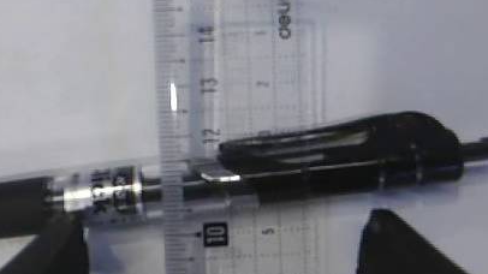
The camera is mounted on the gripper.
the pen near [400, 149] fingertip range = 1.6in
